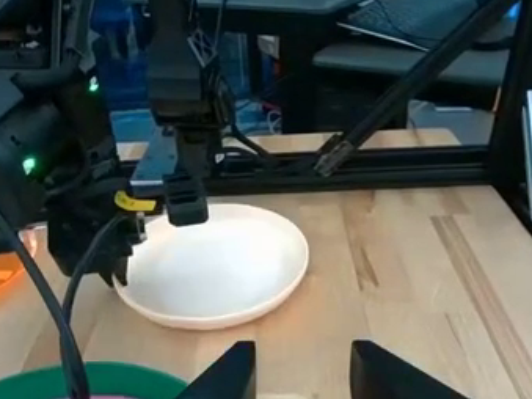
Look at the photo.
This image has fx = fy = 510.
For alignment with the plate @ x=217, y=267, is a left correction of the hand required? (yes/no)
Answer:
Yes
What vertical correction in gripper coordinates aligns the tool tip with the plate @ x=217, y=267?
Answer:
11.2 cm down
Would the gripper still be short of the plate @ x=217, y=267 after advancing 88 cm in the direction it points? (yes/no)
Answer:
No
